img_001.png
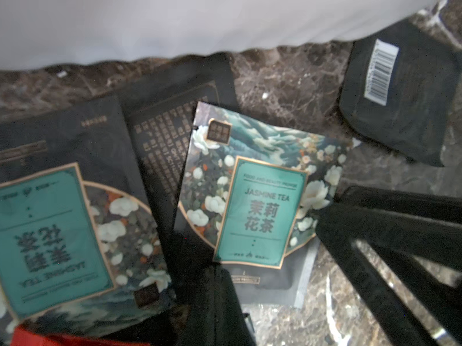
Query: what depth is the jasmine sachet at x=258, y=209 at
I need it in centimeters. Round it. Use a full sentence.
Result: The distance from the camera to the jasmine sachet at x=258, y=209 is 10 cm.
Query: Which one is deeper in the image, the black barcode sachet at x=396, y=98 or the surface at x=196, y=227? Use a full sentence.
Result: When the surface at x=196, y=227 and the black barcode sachet at x=396, y=98 are compared by camera distance, the farther is the black barcode sachet at x=396, y=98.
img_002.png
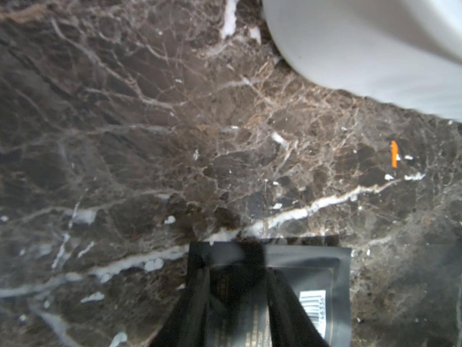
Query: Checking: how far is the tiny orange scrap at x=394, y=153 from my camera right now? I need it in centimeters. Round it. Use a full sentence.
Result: Seen from the camera, the tiny orange scrap at x=394, y=153 lies at a depth of 11 cm.
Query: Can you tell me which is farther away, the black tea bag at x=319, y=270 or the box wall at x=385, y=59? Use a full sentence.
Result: Checking the black tea bag at x=319, y=270 against the box wall at x=385, y=59, the farther from the camera turns out to be the black tea bag.
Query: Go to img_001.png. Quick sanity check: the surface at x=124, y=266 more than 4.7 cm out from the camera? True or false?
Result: True.
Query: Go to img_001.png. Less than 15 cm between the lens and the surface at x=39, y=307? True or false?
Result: True.
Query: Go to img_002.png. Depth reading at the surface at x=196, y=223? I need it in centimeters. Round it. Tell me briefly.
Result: The depth of the surface at x=196, y=223 is 9 cm.
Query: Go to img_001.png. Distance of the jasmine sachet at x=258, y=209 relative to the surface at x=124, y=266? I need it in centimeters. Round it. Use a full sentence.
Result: distance from the surface at x=124, y=266 to the jasmine sachet at x=258, y=209 is roughly 6 cm
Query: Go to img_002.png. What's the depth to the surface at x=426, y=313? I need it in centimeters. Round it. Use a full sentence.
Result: Seen from the camera, the surface at x=426, y=313 lies at a depth of 13 cm.
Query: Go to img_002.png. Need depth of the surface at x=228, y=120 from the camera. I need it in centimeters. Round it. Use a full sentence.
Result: The surface at x=228, y=120 appears at a camera distance of 9 cm.
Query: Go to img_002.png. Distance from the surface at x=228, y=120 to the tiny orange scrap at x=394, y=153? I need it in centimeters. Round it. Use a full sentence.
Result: The segment joining the tiny orange scrap at x=394, y=153 and the surface at x=228, y=120 has a length of 10 cm.
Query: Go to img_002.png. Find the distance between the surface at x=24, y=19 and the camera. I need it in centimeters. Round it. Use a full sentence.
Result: From the lens, the surface at x=24, y=19 is about 7 cm away.
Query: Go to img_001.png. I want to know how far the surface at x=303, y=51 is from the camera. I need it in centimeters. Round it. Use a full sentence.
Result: Measured from the camera, the surface at x=303, y=51 is 11 cm away.
